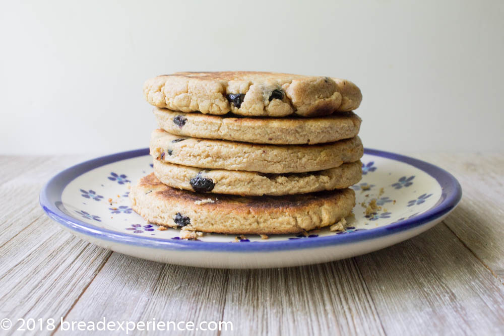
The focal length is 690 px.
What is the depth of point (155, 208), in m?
0.358
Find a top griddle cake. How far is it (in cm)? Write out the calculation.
Position in the image: (252, 94)
Edge pixels: (143, 91), (361, 97)
Size in the image = sqrt((361 - 143)^2 + (97 - 91)^2) = 218 px
Actual size: about 10.7 cm
Depth = focal length * actual size / size in the image = 690 * 10.7 / 218 = 33.9 cm
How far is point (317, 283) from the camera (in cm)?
31.8
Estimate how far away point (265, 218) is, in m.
0.341
